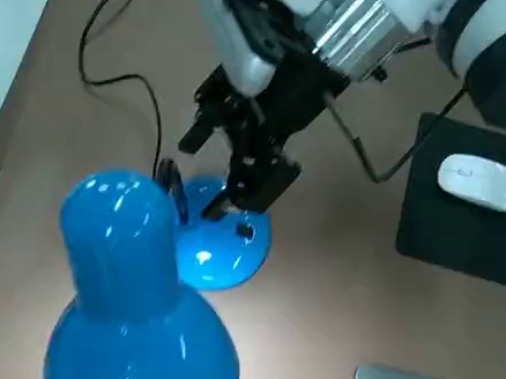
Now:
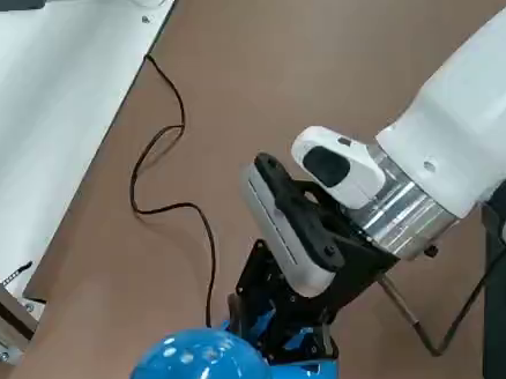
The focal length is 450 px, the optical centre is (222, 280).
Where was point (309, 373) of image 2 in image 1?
[245, 240]
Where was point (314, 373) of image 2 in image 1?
[249, 241]
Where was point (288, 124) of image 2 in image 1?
out of view
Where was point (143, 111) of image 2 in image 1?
out of view
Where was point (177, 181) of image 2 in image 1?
[126, 51]
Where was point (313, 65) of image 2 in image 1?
out of view
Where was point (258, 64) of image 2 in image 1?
out of view
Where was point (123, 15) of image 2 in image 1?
out of view
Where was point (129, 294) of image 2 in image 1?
[80, 164]
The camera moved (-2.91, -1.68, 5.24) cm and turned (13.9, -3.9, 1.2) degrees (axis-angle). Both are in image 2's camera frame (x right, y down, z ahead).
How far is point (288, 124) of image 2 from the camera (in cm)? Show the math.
In image 1: out of view, so can't triangulate
Depth by eye ≈ 64.5 cm
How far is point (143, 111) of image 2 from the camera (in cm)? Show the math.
In image 1: out of view, so can't triangulate
Depth by eye ≈ 66.5 cm
